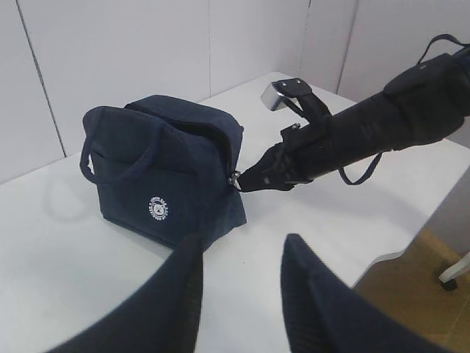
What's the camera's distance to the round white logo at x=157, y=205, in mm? Depth: 474 millimetres.
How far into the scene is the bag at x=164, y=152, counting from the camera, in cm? Somewhere near 43.8 centimetres.
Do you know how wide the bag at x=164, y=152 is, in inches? It's about 8.1 inches across.
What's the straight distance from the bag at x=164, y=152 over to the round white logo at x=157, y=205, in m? I get 0.079 metres.
